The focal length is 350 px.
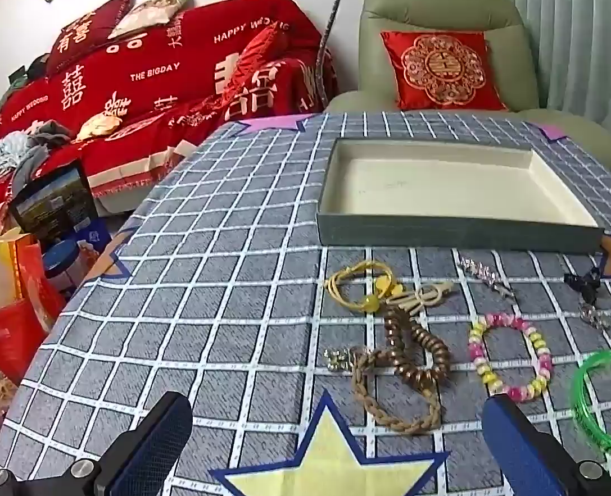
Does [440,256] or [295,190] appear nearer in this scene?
[440,256]

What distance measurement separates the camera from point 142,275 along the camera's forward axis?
329 mm

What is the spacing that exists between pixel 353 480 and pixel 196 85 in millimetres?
1817

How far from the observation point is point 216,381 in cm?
21.9

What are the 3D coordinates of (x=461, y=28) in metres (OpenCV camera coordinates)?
(0.615, -0.954, 1.144)

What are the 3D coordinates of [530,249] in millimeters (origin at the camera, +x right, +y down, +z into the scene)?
(215, -5, 283)

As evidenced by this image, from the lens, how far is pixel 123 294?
310 millimetres

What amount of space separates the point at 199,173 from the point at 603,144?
3.575 feet

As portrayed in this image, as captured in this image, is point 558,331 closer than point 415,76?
Yes

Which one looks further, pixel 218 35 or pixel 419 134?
pixel 218 35

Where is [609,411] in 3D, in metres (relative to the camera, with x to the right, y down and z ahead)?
(0.204, 0.103, 0.146)

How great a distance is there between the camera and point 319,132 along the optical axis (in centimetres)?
59.9

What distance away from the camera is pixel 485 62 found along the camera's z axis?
107.9 cm

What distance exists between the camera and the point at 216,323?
0.263 metres

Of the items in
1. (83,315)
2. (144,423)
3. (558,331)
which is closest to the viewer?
(144,423)

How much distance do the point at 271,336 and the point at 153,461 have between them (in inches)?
6.86

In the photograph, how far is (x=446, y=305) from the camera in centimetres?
24.6

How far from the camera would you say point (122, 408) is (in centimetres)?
20.6

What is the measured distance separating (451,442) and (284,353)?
0.126 meters

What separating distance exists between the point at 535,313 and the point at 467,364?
0.083 meters

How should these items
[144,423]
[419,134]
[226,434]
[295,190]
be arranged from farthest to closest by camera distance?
[419,134] > [295,190] > [226,434] > [144,423]

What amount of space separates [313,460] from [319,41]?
1.780 meters

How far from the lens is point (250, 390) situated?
0.211 m
